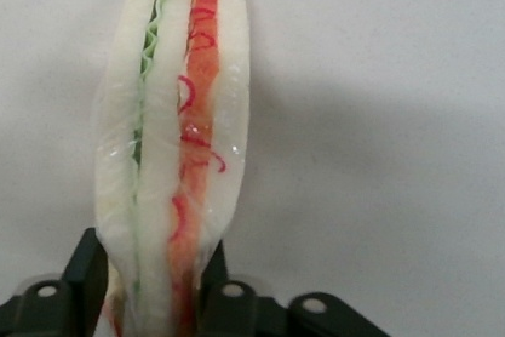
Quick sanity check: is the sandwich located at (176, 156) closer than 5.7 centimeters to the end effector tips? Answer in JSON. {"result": true}
